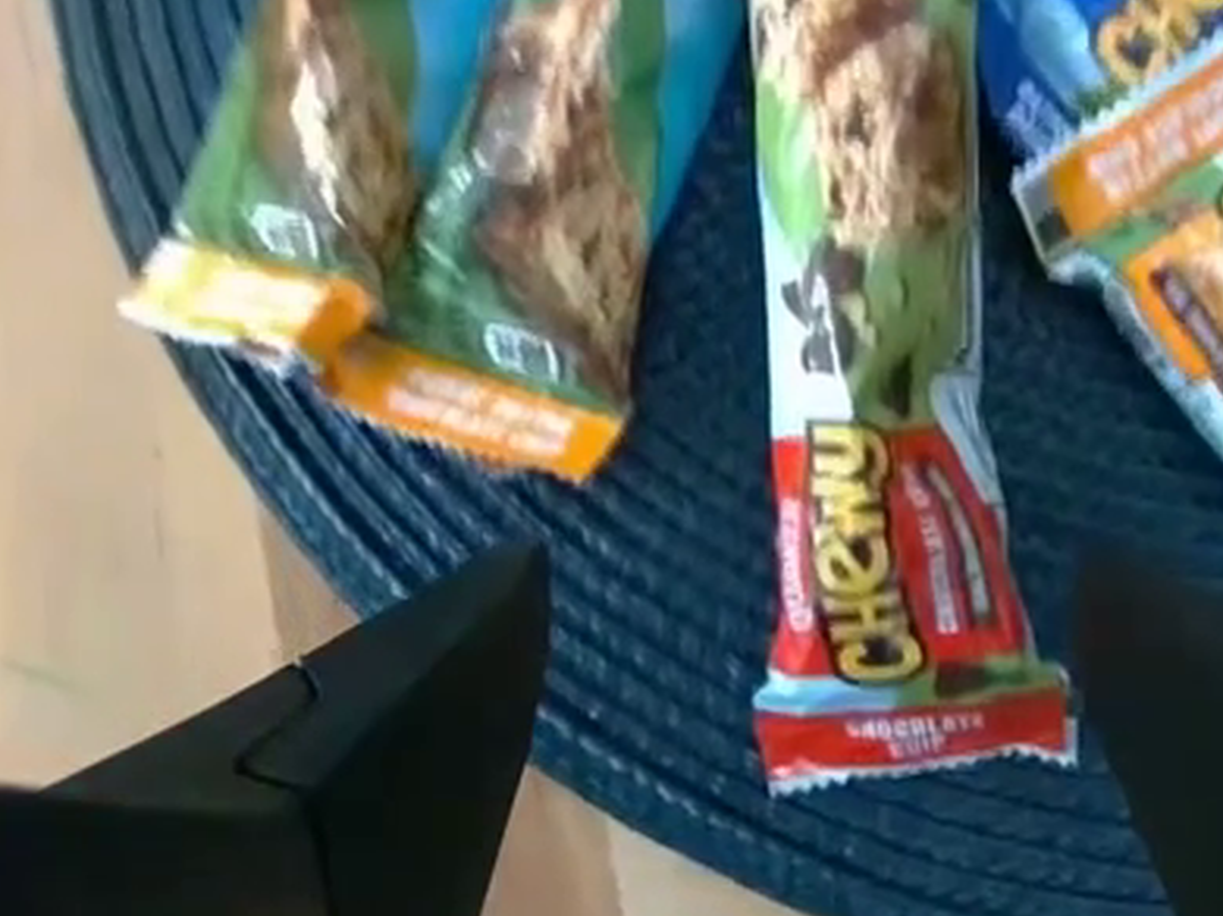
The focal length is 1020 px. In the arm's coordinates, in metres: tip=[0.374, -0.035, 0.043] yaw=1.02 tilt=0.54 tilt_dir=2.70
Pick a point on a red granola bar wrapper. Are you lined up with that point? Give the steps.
Red granola bar wrapper: at (910, 688)
Going straight down, the gripper lands at: (832, 598)
Offset right in the picture ~ 0.010 m
Offset up in the picture ~ -0.010 m
Picture right, in the arm's axes = (cos(yaw), sin(yaw)) = (cos(1.02), sin(1.02)) = (0.523, 0.852)
Picture up, in the arm's axes = (-sin(yaw), cos(yaw)) = (-0.852, 0.523)
Move = offset right * picture right + offset up * picture up = 0.010 * (0.523, 0.852) + (-0.010) * (-0.852, 0.523) = (0.014, 0.003) m
New position = tip + move = (0.374, -0.035) + (0.014, 0.003) = (0.388, -0.032) m
Distance to move = sqrt(0.014**2 + 0.003**2) = 0.014 m
Lined up (within 0.02 m)? 0.014 < 0.02, so yes
